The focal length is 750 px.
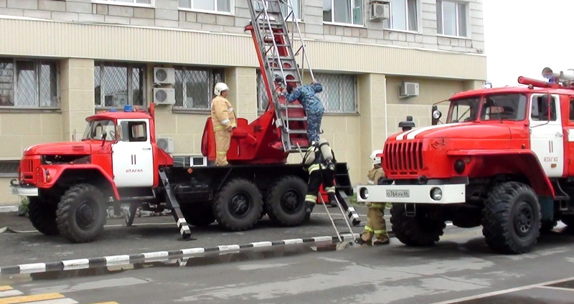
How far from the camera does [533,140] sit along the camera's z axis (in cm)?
1202

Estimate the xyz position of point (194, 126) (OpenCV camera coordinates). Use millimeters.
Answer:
(-2590, -710, 21031)

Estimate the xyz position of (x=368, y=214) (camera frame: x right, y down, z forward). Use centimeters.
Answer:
(143, 109, 1326)

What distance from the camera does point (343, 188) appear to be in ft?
51.9

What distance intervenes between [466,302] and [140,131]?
795 centimetres

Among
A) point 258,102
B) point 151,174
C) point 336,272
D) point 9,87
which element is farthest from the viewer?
point 258,102

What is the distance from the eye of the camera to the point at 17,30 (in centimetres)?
1822

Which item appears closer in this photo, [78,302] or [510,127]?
[78,302]

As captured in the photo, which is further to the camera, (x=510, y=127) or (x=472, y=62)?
(x=472, y=62)

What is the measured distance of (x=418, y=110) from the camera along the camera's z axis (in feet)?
84.7

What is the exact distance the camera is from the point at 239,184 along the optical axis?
14883 mm

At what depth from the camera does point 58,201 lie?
13688mm

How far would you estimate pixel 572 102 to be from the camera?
12711 mm

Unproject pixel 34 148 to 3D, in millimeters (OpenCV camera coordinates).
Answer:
(-4449, -57, 13312)

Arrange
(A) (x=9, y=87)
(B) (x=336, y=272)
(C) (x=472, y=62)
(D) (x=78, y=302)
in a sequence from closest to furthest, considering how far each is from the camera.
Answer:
(D) (x=78, y=302)
(B) (x=336, y=272)
(A) (x=9, y=87)
(C) (x=472, y=62)

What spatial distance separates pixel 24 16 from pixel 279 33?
21.5 feet

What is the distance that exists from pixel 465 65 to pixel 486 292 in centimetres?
1887

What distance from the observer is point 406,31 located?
25.3 metres

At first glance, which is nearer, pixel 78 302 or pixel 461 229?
pixel 78 302

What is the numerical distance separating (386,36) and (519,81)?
1240 centimetres

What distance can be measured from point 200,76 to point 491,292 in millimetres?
14163

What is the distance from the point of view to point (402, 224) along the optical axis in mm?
12578

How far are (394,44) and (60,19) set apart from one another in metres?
11.0
